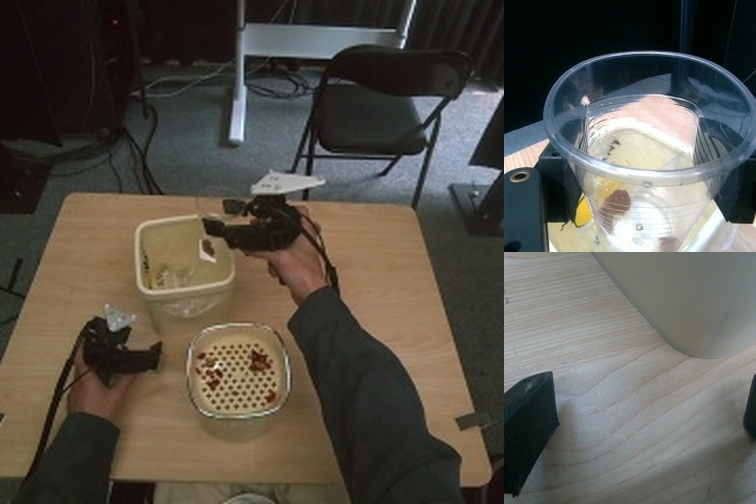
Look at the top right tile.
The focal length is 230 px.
(1) Find the distance between pixel (x=504, y=146) and the camera. [meters] Tell me briefly.
Solution: The camera depth at pixel (x=504, y=146) is 1.26 m.
(2) In this image, is pixel (x=623, y=19) over 3 m away from the camera?
Solution: no
(3) What distance separates pixel (x=728, y=28) from the camera? [meters] Tell me briefly.
Solution: From the lens, pixel (x=728, y=28) is about 1.21 m away.
(4) Compared with pixel (x=742, y=203), is pixel (x=749, y=67) closer to the camera?
Solution: no
